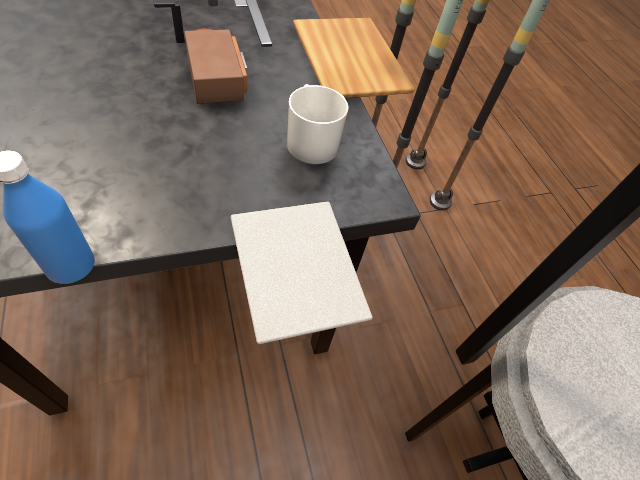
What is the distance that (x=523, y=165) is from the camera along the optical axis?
2139 mm

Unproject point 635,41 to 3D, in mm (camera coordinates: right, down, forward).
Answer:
(2208, -1389, 3058)

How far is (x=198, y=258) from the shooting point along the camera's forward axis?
72.8cm

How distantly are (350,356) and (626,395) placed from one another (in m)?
0.869

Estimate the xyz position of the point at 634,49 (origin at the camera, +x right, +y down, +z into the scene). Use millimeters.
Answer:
(2150, -1302, 2987)

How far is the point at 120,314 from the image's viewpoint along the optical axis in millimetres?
1449

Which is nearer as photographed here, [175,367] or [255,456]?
[255,456]

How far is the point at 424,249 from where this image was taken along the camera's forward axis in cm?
176.3

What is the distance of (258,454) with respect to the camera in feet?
4.122

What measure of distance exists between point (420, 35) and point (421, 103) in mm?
1626

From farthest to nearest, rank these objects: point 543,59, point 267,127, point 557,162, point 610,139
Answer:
point 543,59 → point 610,139 → point 557,162 → point 267,127

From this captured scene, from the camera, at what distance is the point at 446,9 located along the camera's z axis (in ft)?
3.811

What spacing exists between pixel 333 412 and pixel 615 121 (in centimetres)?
229.8

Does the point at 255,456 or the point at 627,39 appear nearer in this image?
the point at 255,456

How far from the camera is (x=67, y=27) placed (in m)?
1.021

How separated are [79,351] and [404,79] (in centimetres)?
124.2

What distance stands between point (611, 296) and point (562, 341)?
0.525 feet

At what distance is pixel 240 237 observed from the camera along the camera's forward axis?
726 millimetres

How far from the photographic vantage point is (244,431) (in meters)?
1.287

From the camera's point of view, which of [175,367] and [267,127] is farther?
[175,367]

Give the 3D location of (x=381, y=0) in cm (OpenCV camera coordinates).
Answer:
(41.6, -161.9, 295.4)

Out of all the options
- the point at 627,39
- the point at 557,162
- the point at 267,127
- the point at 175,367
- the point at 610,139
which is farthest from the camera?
the point at 627,39

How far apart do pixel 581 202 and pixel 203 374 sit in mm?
1818
